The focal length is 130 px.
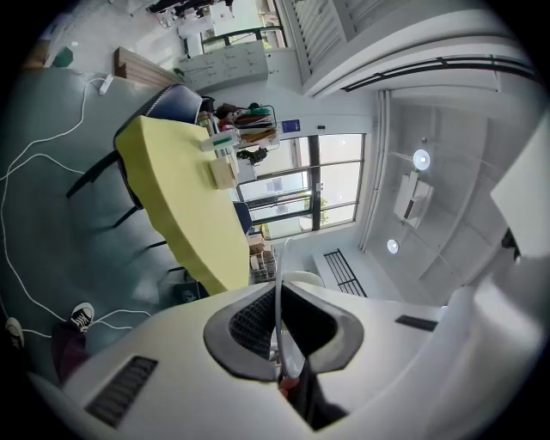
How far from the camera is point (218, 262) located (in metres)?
0.646

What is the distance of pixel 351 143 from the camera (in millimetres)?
3580

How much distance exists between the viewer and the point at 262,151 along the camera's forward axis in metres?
2.864

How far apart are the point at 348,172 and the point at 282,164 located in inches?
93.91

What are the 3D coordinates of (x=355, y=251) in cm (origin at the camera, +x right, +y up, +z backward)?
(368.9, -153.4, -552.3)

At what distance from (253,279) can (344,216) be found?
4.326m

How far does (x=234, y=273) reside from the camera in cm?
81.6

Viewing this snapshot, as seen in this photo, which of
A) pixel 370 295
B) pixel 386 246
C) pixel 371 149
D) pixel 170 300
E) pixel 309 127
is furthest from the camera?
pixel 386 246

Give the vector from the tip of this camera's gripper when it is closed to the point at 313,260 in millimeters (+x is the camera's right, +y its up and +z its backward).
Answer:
(1600, -1812, -5420)

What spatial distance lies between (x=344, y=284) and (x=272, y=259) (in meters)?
2.966

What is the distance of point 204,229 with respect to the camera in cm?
58.5

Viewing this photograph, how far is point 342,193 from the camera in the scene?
4558mm

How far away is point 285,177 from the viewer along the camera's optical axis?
3986 mm

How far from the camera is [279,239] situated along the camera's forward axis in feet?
16.849

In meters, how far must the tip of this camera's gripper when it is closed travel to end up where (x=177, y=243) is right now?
0.512

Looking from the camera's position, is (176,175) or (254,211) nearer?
(176,175)

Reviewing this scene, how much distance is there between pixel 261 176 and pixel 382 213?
4.990m

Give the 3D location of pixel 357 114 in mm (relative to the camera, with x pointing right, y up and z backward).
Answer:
(2334, 3014, -2803)

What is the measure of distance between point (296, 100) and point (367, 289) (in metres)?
6.480

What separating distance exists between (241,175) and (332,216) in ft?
12.533

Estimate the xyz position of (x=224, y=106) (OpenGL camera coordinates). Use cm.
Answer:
(-109.7, 235.5, -213.0)

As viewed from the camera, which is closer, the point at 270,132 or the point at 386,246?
the point at 270,132

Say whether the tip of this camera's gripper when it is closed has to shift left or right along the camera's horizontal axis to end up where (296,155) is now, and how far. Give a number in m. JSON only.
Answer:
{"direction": "right", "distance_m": 0.587}

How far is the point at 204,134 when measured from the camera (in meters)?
0.707

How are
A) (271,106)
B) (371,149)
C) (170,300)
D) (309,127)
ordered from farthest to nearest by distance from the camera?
(371,149)
(309,127)
(271,106)
(170,300)

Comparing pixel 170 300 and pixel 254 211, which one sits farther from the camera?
pixel 254 211

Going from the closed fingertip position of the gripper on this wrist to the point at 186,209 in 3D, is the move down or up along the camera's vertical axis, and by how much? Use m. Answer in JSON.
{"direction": "up", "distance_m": 0.093}
